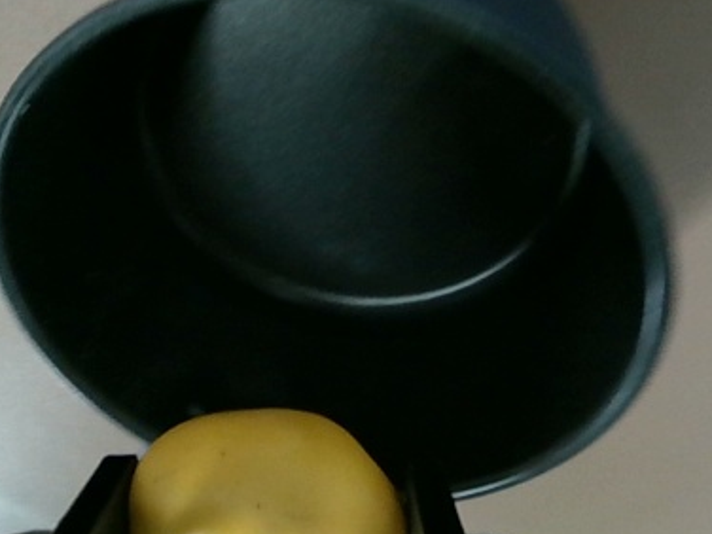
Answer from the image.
What's the depth to the spot at (x=324, y=385)? In meters, please. 0.236
If you measured from the camera, would the empty pot at (x=339, y=178) or the spot at (x=587, y=506) be closer? empty pot at (x=339, y=178)
In this image, which is closer: the spot at (x=383, y=404) or the spot at (x=387, y=485)? spot at (x=387, y=485)
Estimate the real-world distance between the empty pot at (x=339, y=178) and the spot at (x=262, y=256). In meters, please. 0.042
What's the straight distance from the spot at (x=387, y=485) over to the spot at (x=587, y=50)? In meters, please. 0.144
How far are the spot at (x=324, y=385) and the spot at (x=383, y=404) from each other? In meters, please. 0.020
What is the depth value of the spot at (x=262, y=256)? In meters, please. 0.252
